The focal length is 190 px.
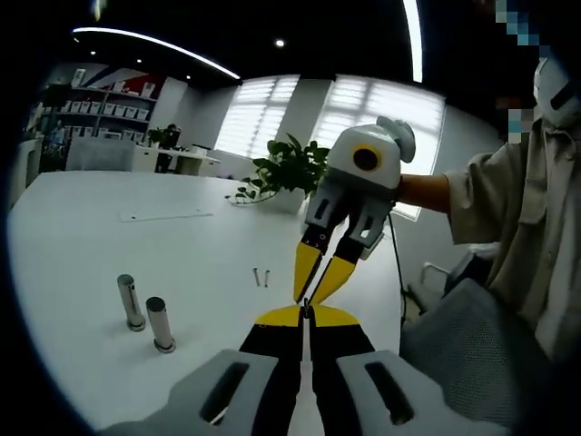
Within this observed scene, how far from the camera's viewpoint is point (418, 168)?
2.020 metres

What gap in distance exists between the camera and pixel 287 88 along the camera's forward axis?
2.897 meters

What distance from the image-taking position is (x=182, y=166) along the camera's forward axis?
10.057 feet

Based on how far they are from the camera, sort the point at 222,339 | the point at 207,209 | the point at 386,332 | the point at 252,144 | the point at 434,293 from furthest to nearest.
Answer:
1. the point at 252,144
2. the point at 434,293
3. the point at 207,209
4. the point at 386,332
5. the point at 222,339

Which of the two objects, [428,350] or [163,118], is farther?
[163,118]

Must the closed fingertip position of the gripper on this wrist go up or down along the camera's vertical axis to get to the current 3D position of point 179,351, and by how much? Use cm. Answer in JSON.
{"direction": "down", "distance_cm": 7.7}

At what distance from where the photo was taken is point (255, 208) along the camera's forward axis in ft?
2.576

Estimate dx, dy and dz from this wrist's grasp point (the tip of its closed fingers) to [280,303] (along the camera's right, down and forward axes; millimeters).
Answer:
(-40, 72, 169)

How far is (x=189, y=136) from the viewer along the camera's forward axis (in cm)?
441.7

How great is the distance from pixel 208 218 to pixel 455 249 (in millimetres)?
2487

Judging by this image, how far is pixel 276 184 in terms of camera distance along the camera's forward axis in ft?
2.681

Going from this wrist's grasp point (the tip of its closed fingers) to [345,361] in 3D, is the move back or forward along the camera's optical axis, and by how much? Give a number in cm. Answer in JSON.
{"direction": "back", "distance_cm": 6.1}

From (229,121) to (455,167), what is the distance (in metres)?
4.302

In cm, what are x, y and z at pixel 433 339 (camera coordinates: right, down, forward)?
(20.3, 18.4, 20.7)

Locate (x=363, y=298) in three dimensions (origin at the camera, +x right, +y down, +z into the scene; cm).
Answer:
(12.8, 16.3, 37.4)

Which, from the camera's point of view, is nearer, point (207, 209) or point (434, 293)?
point (207, 209)

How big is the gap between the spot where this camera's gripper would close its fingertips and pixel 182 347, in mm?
156

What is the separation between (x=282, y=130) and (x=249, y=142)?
0.846 meters

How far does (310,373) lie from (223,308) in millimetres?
143

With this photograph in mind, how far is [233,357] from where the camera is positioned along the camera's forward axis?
2.12 inches

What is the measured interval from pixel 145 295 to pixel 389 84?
315.9cm

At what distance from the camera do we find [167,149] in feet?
8.434

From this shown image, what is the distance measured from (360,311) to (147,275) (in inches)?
14.68

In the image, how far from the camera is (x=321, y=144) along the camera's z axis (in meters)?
2.607

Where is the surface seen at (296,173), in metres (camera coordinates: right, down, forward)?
(-0.032, -0.214, 0.827)

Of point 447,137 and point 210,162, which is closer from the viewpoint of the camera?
point 447,137

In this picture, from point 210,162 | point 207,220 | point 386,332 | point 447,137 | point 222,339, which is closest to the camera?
point 222,339
